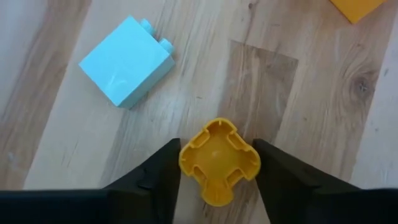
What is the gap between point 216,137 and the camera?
10.6 centimetres

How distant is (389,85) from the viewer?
11.0 cm

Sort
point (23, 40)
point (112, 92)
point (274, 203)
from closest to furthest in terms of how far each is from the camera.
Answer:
point (274, 203), point (112, 92), point (23, 40)

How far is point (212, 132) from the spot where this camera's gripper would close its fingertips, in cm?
1.1

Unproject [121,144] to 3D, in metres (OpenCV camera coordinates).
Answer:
(-0.046, 0.018, 0.118)

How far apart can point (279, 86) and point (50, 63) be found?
0.139 m

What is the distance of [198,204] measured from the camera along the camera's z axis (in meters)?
0.112

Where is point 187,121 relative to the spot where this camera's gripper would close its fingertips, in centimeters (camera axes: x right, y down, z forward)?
(-1.7, -1.5, 0.7)

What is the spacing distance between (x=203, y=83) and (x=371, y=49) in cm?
9.7

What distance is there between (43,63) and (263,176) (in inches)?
5.67

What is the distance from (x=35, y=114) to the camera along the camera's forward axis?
12.2 centimetres

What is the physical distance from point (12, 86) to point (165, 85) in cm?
9.7

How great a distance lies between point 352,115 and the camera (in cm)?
11.0

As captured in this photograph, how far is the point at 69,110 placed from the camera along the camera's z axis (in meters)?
0.121

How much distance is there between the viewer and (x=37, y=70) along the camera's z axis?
12.4 cm

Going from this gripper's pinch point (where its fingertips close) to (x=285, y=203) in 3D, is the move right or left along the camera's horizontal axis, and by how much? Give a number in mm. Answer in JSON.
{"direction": "right", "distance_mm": 20}

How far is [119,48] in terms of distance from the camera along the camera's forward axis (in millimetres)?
106

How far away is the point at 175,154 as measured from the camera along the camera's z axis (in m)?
0.087

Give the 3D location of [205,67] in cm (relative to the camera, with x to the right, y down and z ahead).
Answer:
(0.3, -2.7, 11.8)

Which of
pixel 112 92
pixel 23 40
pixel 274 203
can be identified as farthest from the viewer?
pixel 23 40

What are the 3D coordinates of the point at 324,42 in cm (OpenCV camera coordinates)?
(7.1, -4.1, 11.4)

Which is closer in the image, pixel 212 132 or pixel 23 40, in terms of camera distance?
pixel 212 132

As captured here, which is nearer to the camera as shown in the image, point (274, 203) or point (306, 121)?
point (274, 203)

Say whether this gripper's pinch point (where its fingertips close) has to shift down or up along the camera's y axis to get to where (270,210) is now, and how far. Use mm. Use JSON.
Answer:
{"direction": "down", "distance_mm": 21}

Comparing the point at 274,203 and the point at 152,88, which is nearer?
the point at 274,203

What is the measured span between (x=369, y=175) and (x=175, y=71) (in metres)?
0.122
